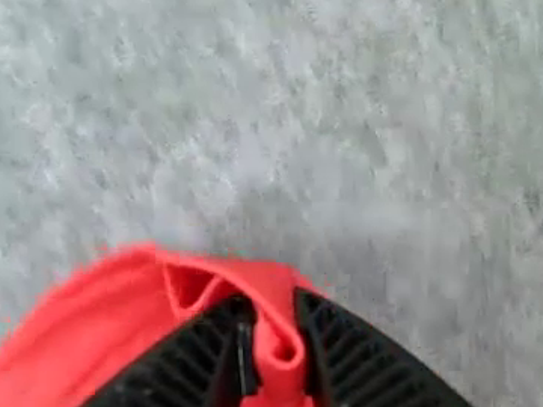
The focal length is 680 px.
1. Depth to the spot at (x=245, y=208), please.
around 0.180 metres
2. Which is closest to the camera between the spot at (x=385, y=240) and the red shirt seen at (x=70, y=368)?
the red shirt seen at (x=70, y=368)
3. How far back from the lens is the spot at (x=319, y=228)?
around 0.183 metres
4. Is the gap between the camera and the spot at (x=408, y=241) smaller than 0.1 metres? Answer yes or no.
no
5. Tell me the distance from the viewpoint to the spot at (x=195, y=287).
around 0.145 metres
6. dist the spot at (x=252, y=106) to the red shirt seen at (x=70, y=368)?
around 0.078 metres
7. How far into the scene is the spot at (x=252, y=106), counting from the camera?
around 0.181 metres
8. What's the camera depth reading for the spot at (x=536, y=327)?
around 0.194 metres
